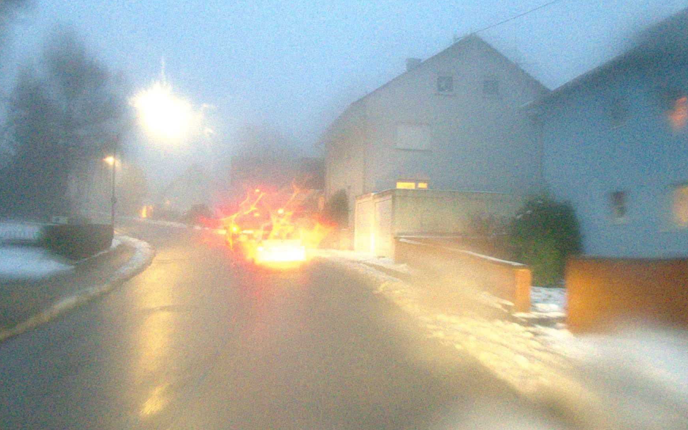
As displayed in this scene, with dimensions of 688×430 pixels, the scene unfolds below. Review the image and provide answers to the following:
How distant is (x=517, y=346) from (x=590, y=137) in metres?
15.0

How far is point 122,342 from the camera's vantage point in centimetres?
816

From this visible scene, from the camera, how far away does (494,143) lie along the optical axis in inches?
1295

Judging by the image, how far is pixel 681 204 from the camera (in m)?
17.0

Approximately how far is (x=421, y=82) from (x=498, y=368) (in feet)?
88.1

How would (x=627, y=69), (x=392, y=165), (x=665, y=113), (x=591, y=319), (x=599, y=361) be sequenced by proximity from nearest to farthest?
(x=599, y=361) < (x=591, y=319) < (x=665, y=113) < (x=627, y=69) < (x=392, y=165)

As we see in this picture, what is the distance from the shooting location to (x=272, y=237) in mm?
18595

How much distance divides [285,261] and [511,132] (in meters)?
18.5

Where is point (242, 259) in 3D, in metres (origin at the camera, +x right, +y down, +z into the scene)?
(-2.93, 1.23, 18.55)

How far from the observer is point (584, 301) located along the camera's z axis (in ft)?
27.6

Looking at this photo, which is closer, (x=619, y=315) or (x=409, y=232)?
(x=619, y=315)

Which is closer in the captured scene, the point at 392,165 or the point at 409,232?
the point at 409,232

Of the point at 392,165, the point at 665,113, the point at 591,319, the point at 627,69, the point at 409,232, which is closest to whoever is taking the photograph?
the point at 591,319

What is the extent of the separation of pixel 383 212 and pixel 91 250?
1058 cm

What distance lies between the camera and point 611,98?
19703mm

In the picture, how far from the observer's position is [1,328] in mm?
8423

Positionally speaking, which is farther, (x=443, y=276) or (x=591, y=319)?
(x=443, y=276)

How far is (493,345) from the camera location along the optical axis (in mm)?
7502

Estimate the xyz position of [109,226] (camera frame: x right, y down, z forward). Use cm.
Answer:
(-963, 43, 2633)

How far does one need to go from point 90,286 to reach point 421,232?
12.5 metres

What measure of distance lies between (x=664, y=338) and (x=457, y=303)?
3354 mm

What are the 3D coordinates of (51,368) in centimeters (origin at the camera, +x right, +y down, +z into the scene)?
(-304, 152, 667)

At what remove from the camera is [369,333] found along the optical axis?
8772mm
